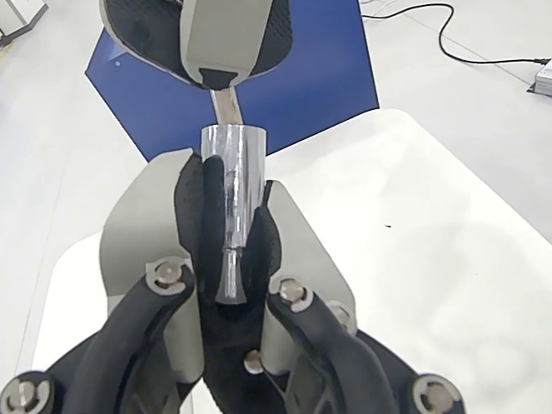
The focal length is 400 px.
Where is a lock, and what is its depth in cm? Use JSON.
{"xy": [236, 165], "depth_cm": 11.1}
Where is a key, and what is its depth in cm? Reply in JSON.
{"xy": [226, 105], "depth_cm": 11.7}
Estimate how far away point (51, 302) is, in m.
0.588
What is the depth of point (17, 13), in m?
5.389
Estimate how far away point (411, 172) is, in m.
0.495
